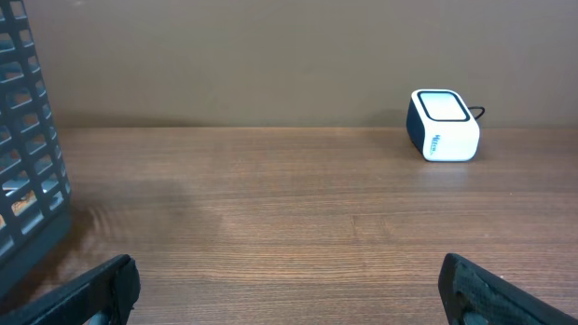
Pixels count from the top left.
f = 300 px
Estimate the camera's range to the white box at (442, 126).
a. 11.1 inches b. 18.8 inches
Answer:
b.
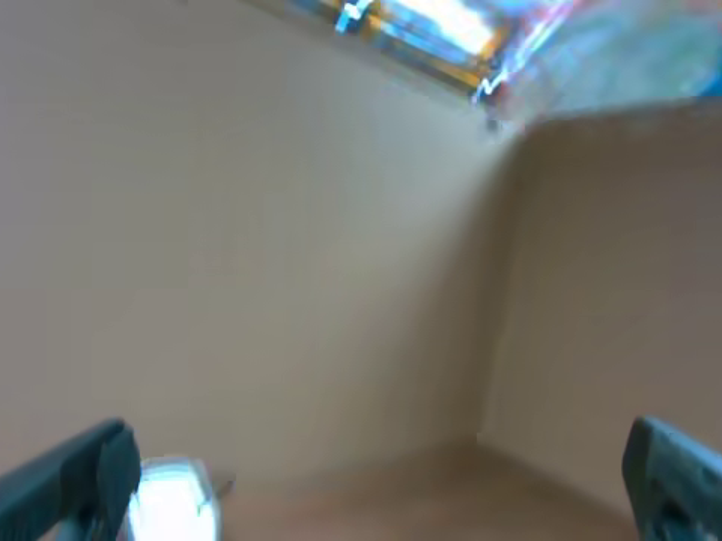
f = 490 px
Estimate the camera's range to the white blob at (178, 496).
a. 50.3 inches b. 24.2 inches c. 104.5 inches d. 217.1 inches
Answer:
b.
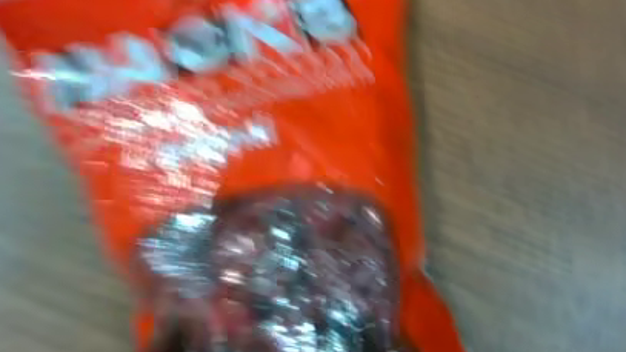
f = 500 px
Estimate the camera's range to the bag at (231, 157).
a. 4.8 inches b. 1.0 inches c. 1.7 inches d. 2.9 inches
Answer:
a.
